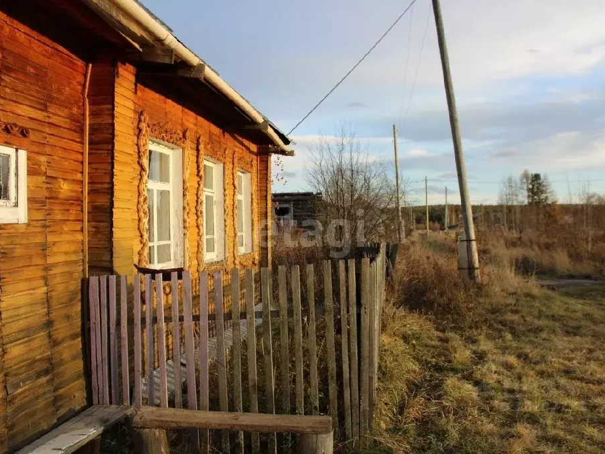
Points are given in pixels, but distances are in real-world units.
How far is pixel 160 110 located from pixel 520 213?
2570 cm

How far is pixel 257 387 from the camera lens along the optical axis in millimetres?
3868

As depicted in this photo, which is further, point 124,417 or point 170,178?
point 170,178

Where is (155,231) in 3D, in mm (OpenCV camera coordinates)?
(-1782, 52, 5268)

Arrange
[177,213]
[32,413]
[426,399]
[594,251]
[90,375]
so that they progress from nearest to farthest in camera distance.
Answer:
[32,413], [90,375], [426,399], [177,213], [594,251]

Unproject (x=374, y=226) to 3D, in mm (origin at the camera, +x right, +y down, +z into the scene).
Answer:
(1988, -28, 11903)

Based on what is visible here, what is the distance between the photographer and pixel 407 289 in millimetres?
9163

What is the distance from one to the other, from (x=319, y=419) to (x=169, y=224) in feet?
11.7

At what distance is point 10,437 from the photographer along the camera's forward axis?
3009 millimetres

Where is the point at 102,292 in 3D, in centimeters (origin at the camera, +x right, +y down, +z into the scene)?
(-165, 54, 358)

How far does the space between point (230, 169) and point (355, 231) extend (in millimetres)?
4893

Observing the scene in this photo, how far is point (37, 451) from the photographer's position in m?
2.73

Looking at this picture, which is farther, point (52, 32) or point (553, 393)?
point (553, 393)

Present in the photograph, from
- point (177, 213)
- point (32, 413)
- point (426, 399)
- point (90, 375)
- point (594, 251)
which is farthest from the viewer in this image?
point (594, 251)

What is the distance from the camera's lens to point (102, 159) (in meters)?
3.91

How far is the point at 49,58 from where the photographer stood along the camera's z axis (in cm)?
348

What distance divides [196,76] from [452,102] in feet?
22.8

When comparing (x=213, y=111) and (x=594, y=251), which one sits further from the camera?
(x=594, y=251)

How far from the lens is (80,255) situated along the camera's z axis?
12.5 ft

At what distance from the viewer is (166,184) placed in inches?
221

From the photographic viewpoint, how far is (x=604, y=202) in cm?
2138

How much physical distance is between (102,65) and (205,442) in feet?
11.0

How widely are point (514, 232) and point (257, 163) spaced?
57.7 ft
